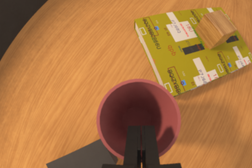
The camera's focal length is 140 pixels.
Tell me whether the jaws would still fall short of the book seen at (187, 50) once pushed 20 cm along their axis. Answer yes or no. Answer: no
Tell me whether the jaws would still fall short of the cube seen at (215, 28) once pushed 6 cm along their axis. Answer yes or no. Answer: yes
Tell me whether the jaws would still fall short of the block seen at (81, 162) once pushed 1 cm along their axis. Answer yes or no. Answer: yes
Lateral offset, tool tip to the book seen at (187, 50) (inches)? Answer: Looks like 3.2 in right.
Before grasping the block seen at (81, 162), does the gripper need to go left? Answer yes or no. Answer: yes
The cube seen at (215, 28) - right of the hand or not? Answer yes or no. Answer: yes
